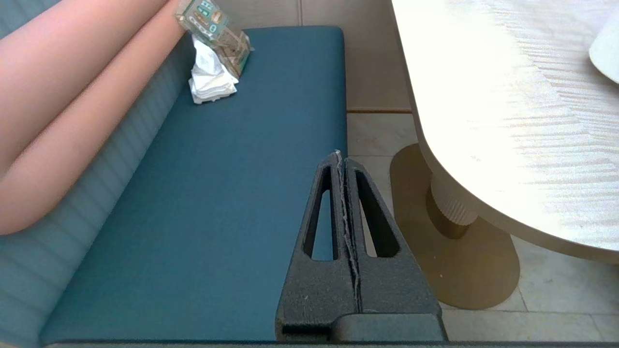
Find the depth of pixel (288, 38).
Depth: 50.3 in.
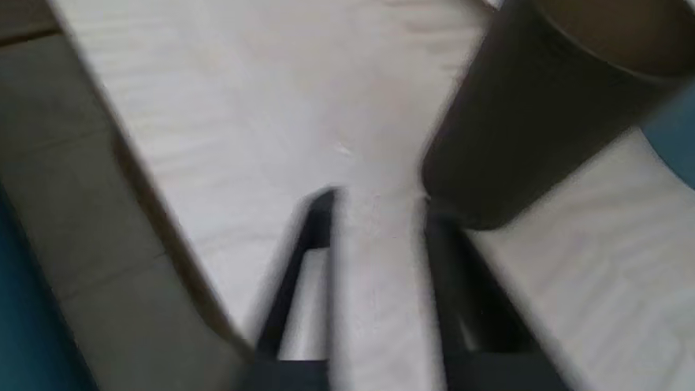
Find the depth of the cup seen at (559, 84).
Depth: 7.5 in.
